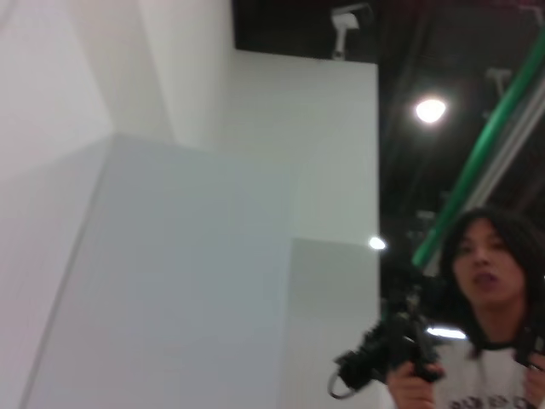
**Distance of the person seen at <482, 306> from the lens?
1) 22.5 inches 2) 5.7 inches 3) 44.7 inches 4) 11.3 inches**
3

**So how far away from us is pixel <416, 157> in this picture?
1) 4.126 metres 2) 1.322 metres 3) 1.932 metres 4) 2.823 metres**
1

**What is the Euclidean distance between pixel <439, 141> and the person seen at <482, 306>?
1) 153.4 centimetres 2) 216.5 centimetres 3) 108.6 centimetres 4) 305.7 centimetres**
4

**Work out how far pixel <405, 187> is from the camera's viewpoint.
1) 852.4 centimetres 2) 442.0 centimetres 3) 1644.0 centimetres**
2

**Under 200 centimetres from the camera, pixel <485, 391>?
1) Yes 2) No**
1

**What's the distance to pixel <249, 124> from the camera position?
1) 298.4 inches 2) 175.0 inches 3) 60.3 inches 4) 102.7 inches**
4

